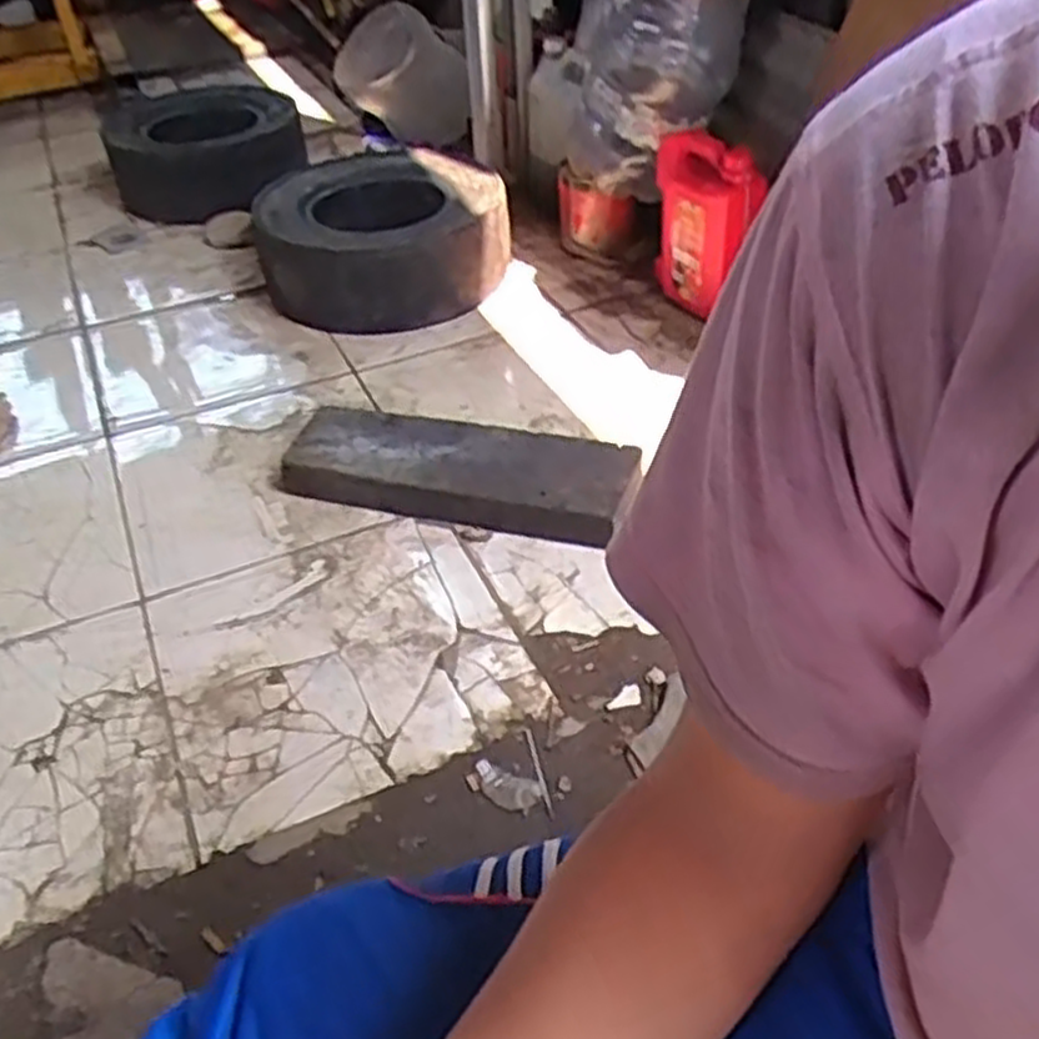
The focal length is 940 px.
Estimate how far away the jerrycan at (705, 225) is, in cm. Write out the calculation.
Opposite edges: (704, 129), (704, 320)
Actual size ≈ 32.7 cm
Apparent size = 320 − 129 = 191 px
Distance from the camera = focal length × actual size / apparent size = 940 × 32.7 / 191 = 160.9 cm
